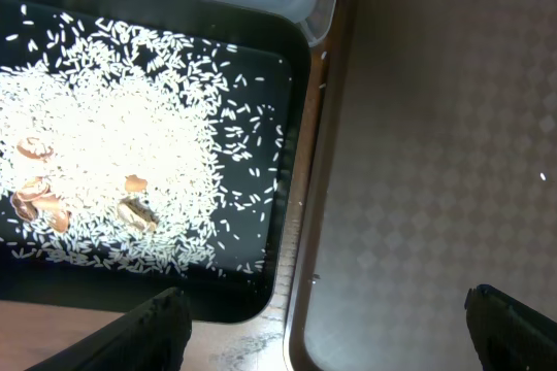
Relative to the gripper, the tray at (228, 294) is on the left.
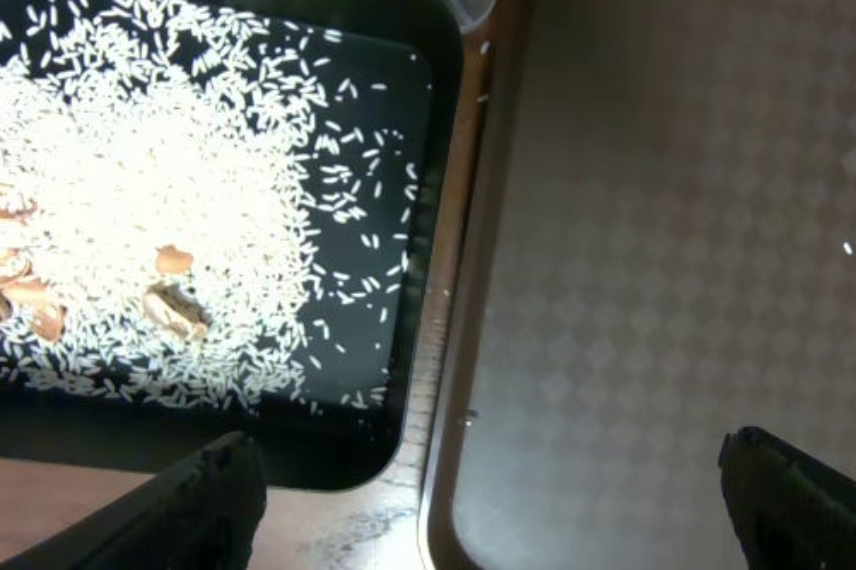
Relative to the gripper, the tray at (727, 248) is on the right.
